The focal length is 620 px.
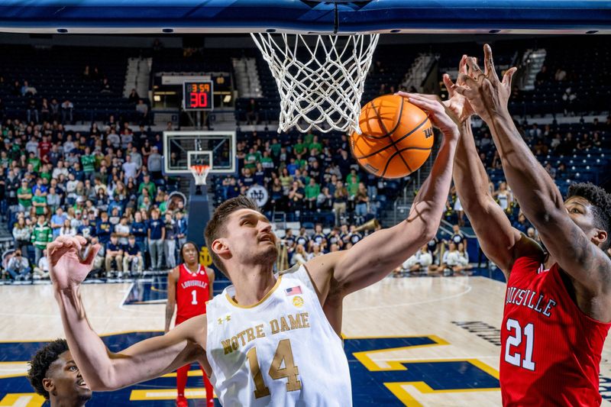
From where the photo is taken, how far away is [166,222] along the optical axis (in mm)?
15328

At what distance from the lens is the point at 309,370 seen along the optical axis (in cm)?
226

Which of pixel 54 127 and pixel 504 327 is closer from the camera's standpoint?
pixel 504 327

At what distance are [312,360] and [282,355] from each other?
113 millimetres

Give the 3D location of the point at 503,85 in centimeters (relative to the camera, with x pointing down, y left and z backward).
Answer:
(-44, -74, -232)

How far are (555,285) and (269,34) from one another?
1943mm

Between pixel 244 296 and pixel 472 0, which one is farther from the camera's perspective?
pixel 472 0

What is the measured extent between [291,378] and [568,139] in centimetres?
2009

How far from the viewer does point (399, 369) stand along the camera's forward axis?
6.88 m

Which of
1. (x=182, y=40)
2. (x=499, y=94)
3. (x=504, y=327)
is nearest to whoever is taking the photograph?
(x=499, y=94)

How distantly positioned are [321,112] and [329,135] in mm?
18611

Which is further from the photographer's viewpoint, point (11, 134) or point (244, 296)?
point (11, 134)

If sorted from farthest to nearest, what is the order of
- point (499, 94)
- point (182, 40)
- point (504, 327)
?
point (182, 40) → point (504, 327) → point (499, 94)

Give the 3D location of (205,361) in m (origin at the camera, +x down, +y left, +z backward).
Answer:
(0.63, 0.40, -2.48)

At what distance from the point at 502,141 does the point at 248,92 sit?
2411 cm

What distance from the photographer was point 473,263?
682 inches

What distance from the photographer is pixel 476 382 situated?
6.39m

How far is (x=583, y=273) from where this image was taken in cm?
229

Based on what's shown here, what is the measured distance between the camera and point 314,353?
2.29 m

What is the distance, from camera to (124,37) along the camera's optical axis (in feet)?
86.9

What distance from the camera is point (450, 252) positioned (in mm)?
15664

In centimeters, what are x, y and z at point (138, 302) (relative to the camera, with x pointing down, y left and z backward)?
(184, 311, -1162)

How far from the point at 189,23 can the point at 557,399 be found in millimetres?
2303
